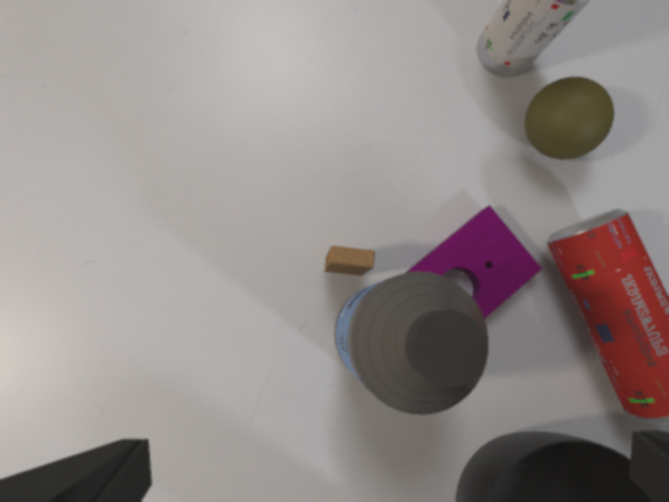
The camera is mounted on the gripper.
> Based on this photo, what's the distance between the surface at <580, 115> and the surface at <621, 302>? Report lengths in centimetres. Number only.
12
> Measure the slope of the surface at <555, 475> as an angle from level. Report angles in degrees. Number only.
0
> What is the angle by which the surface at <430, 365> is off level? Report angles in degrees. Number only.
0
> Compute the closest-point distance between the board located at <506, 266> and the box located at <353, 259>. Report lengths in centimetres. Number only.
3
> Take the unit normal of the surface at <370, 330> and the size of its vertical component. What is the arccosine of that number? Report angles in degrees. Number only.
53
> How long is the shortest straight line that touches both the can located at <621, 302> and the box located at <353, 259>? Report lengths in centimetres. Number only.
13
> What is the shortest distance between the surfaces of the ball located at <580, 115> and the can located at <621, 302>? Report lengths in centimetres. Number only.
4
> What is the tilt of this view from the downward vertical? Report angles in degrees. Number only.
9
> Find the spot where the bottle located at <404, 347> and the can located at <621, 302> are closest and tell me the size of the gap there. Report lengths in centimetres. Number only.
9
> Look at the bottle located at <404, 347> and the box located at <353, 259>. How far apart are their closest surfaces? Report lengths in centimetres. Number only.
1
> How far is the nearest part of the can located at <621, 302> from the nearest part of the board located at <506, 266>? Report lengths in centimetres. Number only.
1
